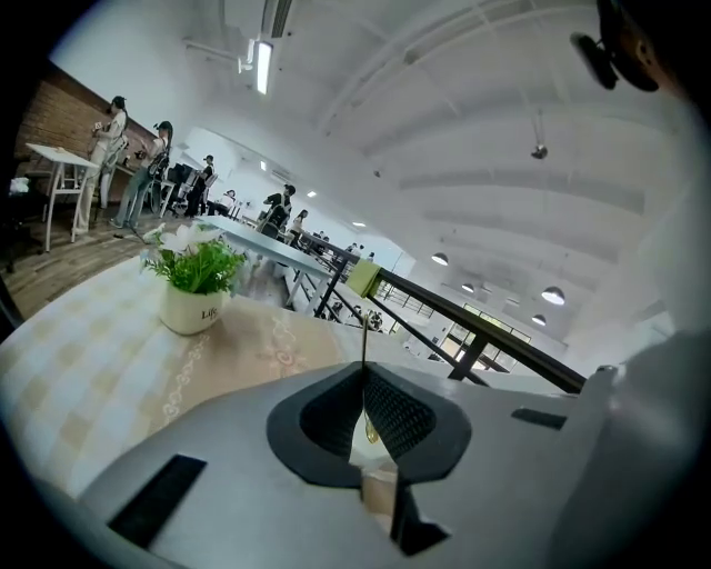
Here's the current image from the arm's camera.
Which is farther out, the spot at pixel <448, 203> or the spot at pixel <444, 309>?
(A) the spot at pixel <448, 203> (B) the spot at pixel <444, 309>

A

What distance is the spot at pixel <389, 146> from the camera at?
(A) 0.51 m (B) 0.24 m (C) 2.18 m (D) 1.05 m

C

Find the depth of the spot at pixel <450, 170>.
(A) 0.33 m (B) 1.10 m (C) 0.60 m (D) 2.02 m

D

